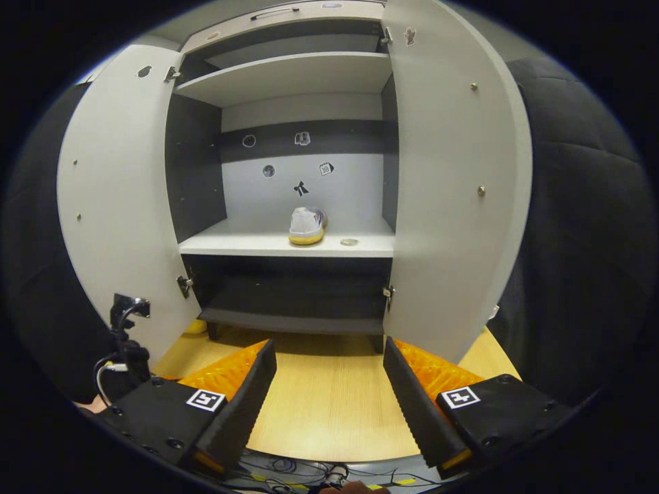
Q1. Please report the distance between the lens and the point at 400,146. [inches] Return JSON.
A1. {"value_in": 11.8}

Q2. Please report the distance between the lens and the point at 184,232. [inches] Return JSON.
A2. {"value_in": 17.2}

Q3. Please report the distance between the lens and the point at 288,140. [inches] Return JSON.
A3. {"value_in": 21.9}

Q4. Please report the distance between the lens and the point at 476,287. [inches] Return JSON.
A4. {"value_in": 5.3}

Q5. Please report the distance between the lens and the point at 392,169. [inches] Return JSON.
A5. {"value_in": 18.5}

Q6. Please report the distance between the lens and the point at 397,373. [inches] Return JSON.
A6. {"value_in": 4.1}

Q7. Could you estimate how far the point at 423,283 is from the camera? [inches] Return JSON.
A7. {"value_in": 9.7}

